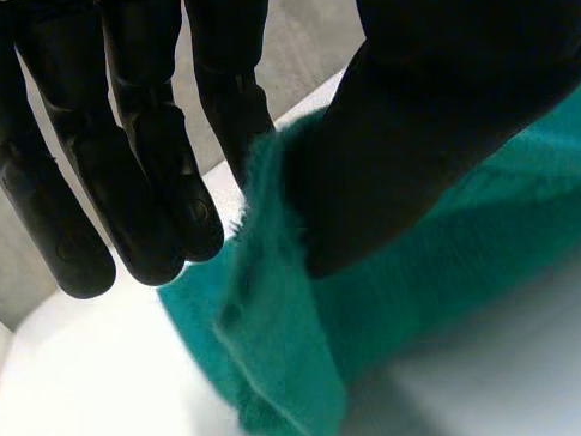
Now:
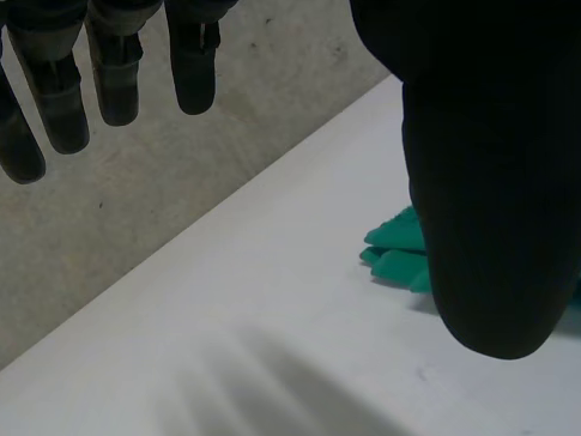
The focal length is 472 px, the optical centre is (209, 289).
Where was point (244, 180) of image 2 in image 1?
[304, 94]
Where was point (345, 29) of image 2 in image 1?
out of view
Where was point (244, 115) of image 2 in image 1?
[308, 21]
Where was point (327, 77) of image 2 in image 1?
out of view
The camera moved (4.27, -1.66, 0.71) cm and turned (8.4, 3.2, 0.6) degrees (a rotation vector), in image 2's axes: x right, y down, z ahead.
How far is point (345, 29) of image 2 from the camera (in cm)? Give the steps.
In image 1: out of view, so can't triangulate
Estimated depth ~ 69.6 cm
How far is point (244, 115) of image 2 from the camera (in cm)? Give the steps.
In image 1: (308, 21)
Lens distortion: small
Corrected for the turn = (308, 21) rotated by (-8.4, -3.2, -0.6) degrees = (273, 107)
Disparity in x = 273 - 244 = 29 px
Pixels from centre = 273 - 209 = 64 px
Depth = (focal length * move right - pixels from centre * move ahead) / disparity = (472 * 4.27 - 64 * 0.71) / 29 = (2015.44 - 45.44) / 29 = 1970 / 29 = 67.9 cm
